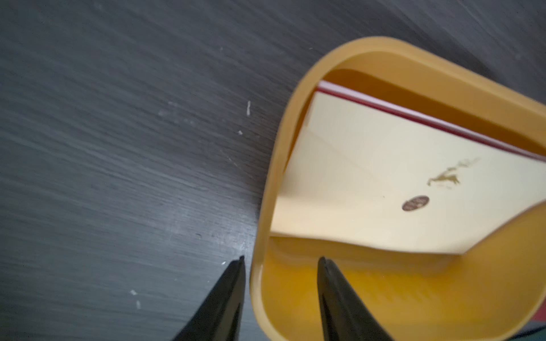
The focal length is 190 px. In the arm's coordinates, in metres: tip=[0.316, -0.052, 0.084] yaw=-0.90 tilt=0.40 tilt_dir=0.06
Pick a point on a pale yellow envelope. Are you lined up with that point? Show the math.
Pale yellow envelope: at (369, 183)
Where the gripper would land: (258, 219)
Offset right in the image ≈ 0.072 m
Offset up in the image ≈ 0.034 m
Image right, in the arm's axes = (cos(yaw), sin(yaw)) = (cos(-0.90), sin(-0.90)) = (0.622, -0.783)
Image up, in the arm's axes = (-sin(yaw), cos(yaw)) = (0.783, 0.622)
Move = offset right × image right + offset up × image up = 0.072 × (0.622, -0.783) + 0.034 × (0.783, 0.622) = (0.071, -0.035) m
Goal = tip + move = (0.316, -0.052) + (0.071, -0.035) = (0.387, -0.087) m
Distance to move = √(0.071² + (-0.035)²) = 0.079 m
Lined up (within 0.02 m)? 0.079 ≥ 0.02, so no
